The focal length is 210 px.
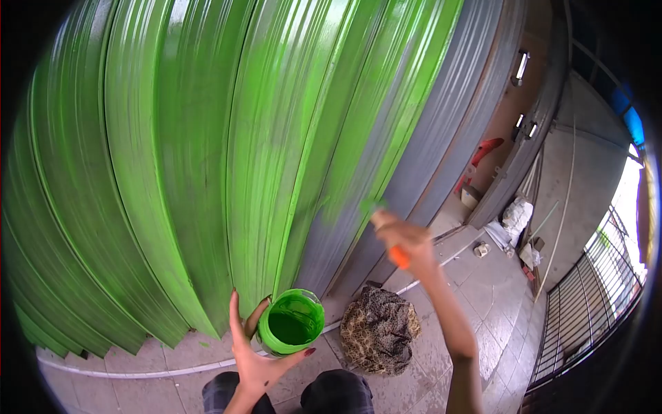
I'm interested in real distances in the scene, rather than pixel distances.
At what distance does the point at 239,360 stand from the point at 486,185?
2.560m

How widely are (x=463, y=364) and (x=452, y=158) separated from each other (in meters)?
0.517

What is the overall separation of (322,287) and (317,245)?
0.179 meters

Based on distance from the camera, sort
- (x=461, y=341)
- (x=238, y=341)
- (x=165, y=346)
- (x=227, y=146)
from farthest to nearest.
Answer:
(x=165, y=346)
(x=461, y=341)
(x=227, y=146)
(x=238, y=341)

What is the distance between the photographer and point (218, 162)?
25.3cm

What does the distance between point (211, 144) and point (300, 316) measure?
11.77 inches

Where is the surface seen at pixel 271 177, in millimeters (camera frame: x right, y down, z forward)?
(-77, -50, 276)

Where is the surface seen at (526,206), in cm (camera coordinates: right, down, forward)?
(189.2, -8.0, 135.9)

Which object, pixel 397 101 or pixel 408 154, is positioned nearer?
pixel 397 101

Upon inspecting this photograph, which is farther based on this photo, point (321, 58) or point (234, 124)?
point (234, 124)

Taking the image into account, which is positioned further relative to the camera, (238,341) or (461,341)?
(461,341)

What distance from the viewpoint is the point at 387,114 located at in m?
0.304

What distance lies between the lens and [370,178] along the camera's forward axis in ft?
1.237

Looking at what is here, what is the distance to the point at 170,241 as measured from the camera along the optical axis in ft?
0.716

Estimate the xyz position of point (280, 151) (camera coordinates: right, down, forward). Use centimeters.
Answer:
(-6.0, -7.9, 25.2)

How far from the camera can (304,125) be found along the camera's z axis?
0.231 metres

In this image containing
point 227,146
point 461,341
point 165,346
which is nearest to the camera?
point 227,146

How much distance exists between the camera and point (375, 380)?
1.907 ft

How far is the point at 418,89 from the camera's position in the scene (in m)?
0.271

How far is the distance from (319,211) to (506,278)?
1.652 meters

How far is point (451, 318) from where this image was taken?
0.295 m

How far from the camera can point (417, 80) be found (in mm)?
261

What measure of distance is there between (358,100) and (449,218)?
149.8 cm
